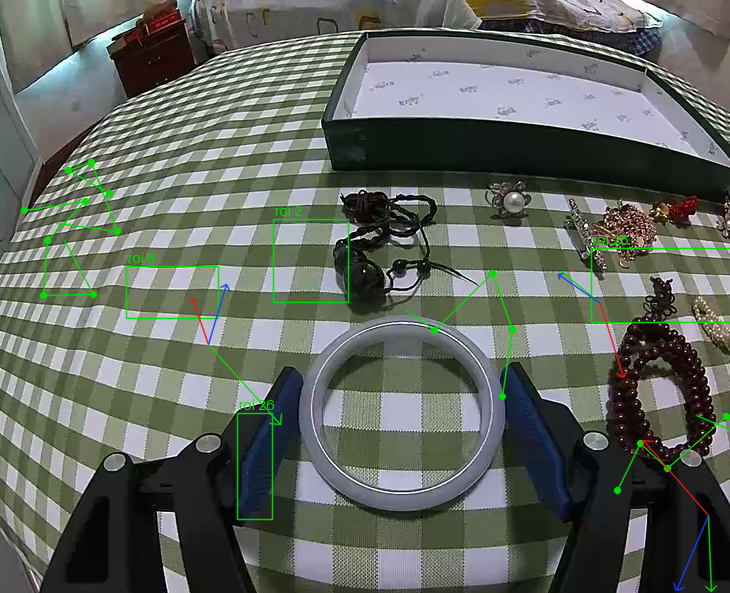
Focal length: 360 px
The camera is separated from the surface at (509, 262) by 15.4 centimeters.
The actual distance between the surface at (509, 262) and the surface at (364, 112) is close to 16.6 centimeters.
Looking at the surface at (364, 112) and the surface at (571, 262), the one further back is the surface at (364, 112).
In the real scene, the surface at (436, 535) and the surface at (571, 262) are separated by 13.5 centimeters, point to point.
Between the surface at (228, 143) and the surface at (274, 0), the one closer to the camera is the surface at (228, 143).
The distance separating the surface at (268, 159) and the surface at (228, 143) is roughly 5.3 centimeters.
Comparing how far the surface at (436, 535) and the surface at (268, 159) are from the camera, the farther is the surface at (268, 159).
